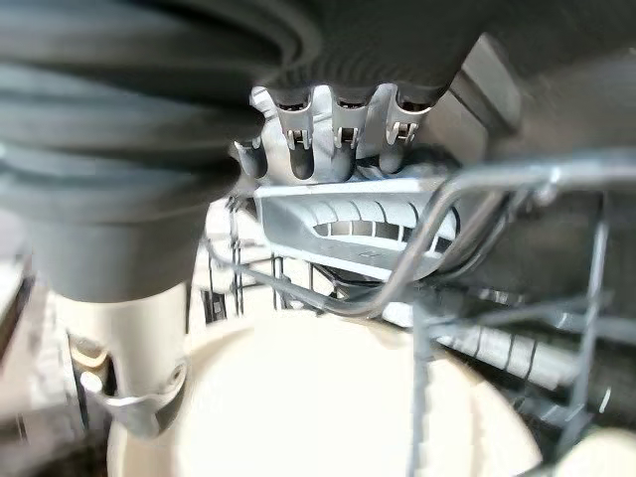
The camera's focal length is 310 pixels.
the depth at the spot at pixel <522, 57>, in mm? 224
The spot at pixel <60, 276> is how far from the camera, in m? 0.063
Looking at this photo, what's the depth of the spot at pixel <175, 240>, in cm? 6.8
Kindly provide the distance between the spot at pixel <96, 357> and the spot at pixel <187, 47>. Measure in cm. 7.0
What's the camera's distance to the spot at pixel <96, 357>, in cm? 7.5
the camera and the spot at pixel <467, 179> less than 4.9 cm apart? no
